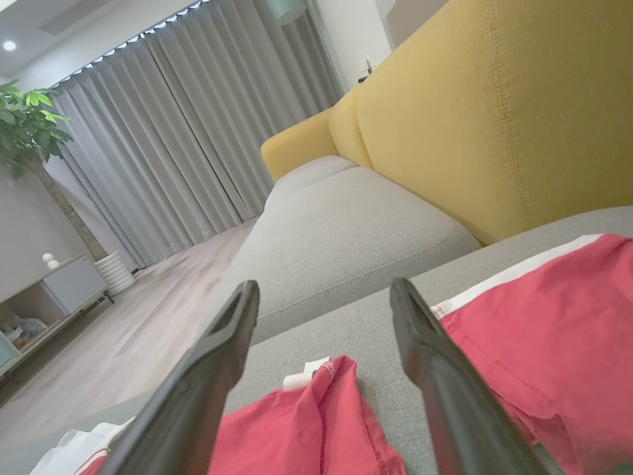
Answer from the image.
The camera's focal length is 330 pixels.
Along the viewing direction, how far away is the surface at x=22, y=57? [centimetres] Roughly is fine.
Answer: 310
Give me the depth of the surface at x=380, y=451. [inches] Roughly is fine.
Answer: 7
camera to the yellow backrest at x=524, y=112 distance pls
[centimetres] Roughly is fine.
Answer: 44
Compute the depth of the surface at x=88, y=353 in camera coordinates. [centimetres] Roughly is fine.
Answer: 186
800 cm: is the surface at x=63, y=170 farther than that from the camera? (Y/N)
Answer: N
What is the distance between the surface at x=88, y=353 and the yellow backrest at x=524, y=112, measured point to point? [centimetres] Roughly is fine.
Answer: 233
